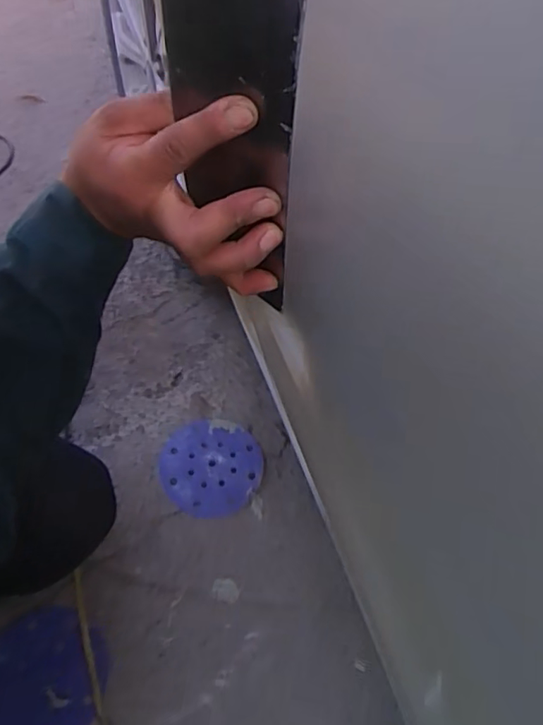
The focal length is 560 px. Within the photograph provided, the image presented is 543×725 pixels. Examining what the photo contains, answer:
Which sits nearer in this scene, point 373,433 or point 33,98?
point 373,433

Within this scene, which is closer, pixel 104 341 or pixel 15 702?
pixel 15 702

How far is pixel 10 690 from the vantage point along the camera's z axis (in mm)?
649

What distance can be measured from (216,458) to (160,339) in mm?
242

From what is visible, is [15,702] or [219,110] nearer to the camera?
[219,110]

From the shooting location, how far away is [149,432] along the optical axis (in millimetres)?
831

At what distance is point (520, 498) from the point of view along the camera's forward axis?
0.544 m

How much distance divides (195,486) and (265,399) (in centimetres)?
17.3

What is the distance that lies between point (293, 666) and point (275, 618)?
0.075 meters

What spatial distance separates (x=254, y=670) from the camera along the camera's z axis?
734mm

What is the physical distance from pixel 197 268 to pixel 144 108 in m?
0.098

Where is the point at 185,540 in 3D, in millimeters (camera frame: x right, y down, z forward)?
(-114, 233, 751)

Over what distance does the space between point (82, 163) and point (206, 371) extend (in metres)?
0.590

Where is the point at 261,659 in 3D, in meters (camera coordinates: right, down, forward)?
(-0.013, 0.380, 0.745)

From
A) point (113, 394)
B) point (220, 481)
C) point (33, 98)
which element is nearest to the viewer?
point (220, 481)

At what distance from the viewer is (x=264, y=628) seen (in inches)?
28.24

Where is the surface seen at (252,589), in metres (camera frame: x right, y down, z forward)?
(-0.025, 0.288, 0.732)

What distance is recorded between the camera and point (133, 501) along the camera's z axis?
2.529 ft

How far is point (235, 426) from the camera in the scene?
83.2cm

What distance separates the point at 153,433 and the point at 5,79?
0.906m

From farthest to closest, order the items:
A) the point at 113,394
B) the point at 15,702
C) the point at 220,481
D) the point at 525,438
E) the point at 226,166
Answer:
1. the point at 113,394
2. the point at 220,481
3. the point at 15,702
4. the point at 525,438
5. the point at 226,166

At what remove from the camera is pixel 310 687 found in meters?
0.730

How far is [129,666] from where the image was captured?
672mm
